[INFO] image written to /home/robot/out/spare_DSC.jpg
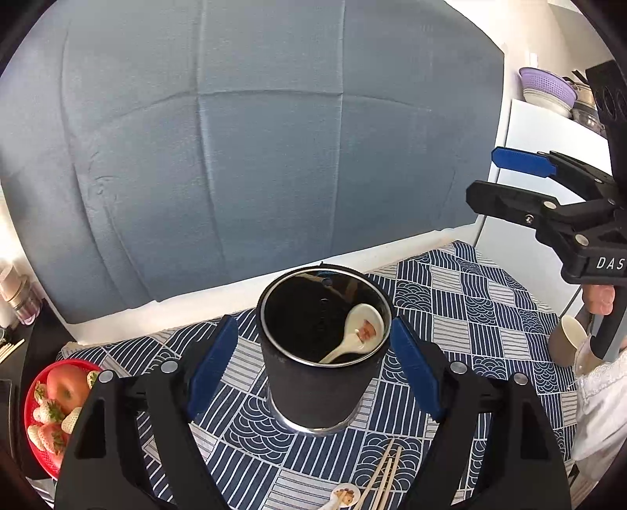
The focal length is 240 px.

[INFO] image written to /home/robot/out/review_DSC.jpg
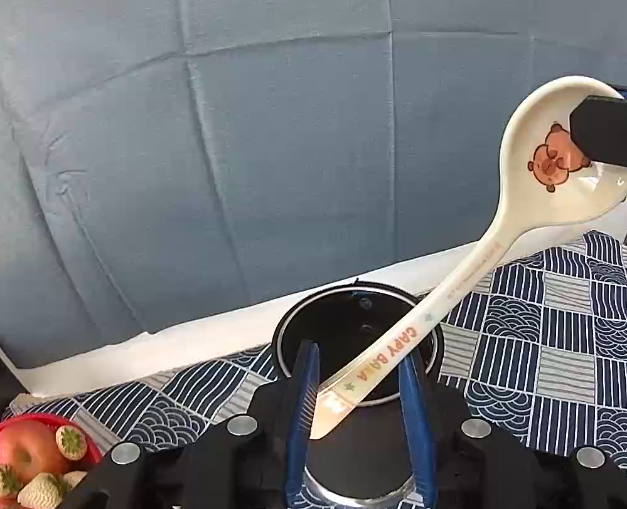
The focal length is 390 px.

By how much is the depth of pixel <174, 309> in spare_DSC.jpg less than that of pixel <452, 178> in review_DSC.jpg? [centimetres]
11.6
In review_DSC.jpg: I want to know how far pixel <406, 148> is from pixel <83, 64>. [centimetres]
36.1
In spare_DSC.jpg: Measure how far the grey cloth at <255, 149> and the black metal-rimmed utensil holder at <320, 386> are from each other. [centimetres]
29.1
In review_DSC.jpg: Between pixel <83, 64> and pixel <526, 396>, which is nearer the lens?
pixel <83, 64>
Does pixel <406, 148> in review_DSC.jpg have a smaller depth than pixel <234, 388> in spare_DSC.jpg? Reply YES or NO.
NO
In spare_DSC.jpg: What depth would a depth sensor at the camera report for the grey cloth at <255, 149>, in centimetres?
30.0
